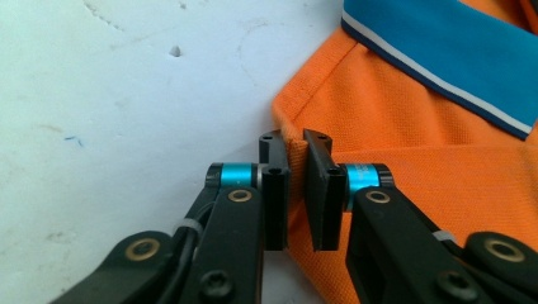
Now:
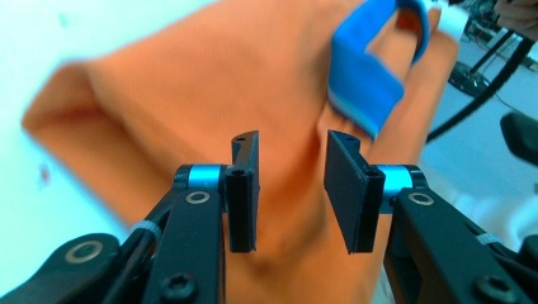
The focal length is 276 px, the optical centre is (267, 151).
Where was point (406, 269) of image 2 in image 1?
on the gripper
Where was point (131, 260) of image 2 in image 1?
on the gripper
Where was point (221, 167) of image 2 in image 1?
on the gripper
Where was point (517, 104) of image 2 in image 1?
out of view
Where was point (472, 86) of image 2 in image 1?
out of view
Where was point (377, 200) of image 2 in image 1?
on the gripper
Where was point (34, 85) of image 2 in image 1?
out of view
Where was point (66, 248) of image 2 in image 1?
on the gripper
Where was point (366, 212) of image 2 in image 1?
on the gripper
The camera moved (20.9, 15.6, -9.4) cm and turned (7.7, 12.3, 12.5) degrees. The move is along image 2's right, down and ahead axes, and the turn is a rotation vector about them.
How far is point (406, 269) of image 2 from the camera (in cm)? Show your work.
In image 1: it moves with the camera, so can't triangulate
Estimated depth ~ 7.4 cm
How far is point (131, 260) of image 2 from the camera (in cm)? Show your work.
In image 1: it moves with the camera, so can't triangulate
Estimated depth ~ 5.8 cm
